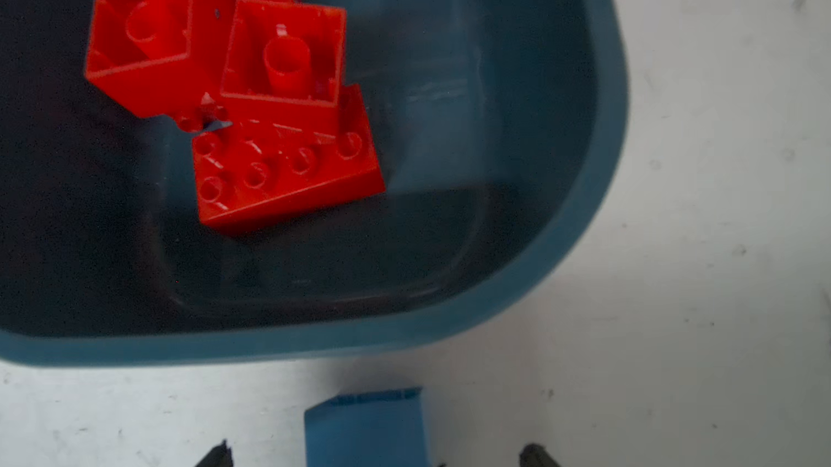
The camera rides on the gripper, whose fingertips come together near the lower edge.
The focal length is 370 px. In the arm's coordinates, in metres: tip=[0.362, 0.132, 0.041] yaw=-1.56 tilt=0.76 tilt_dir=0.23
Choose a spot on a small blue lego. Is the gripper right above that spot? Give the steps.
Small blue lego: at (366, 442)
Spot straight below the gripper: (373, 463)
Error right in the picture ≈ -0.002 m
Error up in the picture ≈ 0.005 m
Picture right, in the arm's axes = (cos(yaw), sin(yaw)) = (cos(-1.56), sin(-1.56)) = (0.011, -1.000)
Picture up, in the arm's axes = (-sin(yaw), cos(yaw)) = (1.000, 0.011)
Move = error right × picture right + error up × picture up = -0.002 × (0.011, -1.000) + 0.005 × (1.000, 0.011) = (0.005, 0.002) m
Goal = tip + move = (0.362, 0.132) + (0.005, 0.002) = (0.367, 0.134) m
Distance to move = √(0.005² + 0.002²) = 0.005 m
Lined up (within 0.02 m)? 0.005 < 0.02, so yes
